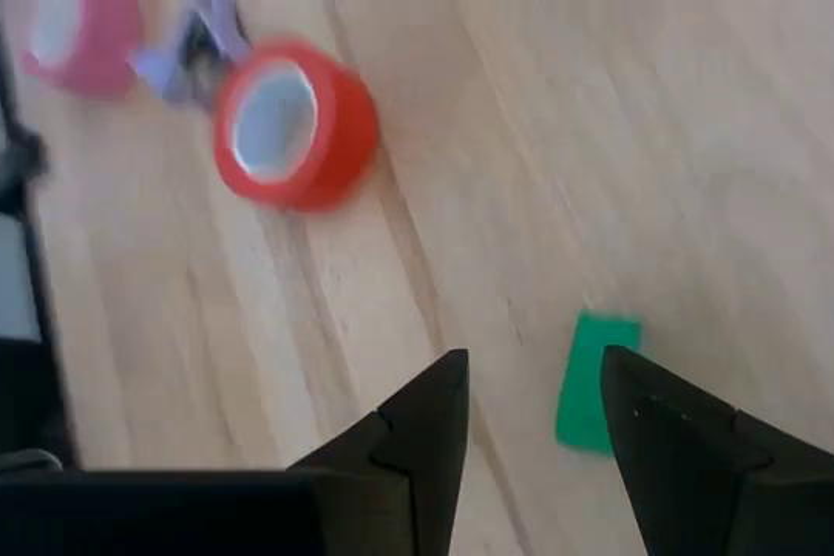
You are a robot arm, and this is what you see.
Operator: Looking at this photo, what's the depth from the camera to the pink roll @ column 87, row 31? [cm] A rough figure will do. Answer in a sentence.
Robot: The estimated depth of the pink roll @ column 87, row 31 from the camera is 24 cm.
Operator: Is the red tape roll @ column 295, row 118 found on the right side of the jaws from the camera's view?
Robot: No.
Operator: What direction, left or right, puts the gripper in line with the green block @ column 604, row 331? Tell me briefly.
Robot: Measured against the claw, the green block lies right.
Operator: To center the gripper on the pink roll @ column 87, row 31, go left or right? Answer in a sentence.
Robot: The side of the gripper that the pink roll @ column 87, row 31 is on is the left.
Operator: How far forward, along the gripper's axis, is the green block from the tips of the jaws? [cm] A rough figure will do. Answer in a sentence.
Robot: In the gripper's forward direction, the gap from the tips to the green block measures 3 cm.
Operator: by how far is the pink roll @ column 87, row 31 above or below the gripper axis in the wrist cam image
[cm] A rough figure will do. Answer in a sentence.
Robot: Aligning the fingers with the pink roll @ column 87, row 31, as seen in the wrist camera, takes a vertical move of 8 cm up.
